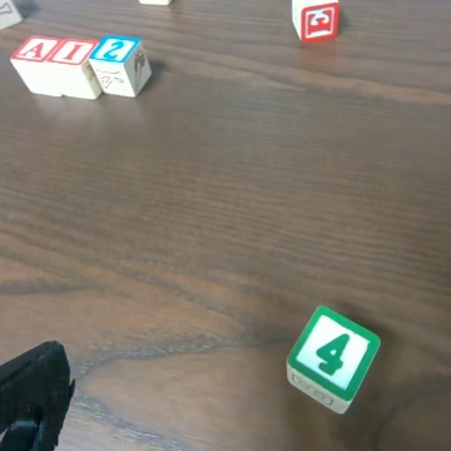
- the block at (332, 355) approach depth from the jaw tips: 5.5 cm
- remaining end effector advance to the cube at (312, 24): 28.4 cm
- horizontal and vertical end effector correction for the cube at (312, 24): Right 3.9 cm; up 8.2 cm
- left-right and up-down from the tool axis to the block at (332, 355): Right 2.9 cm; down 4.5 cm
